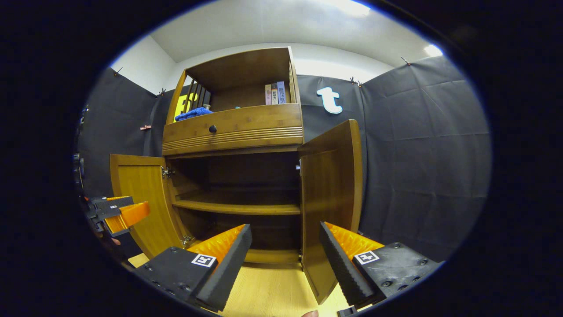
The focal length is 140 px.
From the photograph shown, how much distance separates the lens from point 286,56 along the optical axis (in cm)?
51.0

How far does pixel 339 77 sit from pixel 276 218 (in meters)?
1.458

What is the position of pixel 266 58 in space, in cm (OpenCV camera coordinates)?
(-7.9, -59.5, 52.8)

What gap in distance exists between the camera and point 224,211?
0.437 m

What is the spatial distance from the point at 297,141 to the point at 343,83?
110.7 centimetres

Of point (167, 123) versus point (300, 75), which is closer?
point (167, 123)

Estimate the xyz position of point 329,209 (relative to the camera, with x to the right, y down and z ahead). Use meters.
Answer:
(0.075, 0.086, 0.204)

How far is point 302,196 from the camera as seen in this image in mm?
396

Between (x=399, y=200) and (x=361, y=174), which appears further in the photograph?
(x=399, y=200)

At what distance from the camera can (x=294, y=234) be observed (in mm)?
668

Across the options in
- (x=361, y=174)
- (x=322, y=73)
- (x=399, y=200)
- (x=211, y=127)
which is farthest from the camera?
(x=322, y=73)

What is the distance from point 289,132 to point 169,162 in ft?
1.705

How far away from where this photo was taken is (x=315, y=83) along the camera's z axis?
99.7 cm

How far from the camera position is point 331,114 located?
98.9 centimetres

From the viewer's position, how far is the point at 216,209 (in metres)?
0.441

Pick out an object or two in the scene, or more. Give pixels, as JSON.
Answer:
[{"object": "pale wooden floor", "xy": [272, 294]}]

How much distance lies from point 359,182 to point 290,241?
63.3cm

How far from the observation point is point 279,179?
828 millimetres
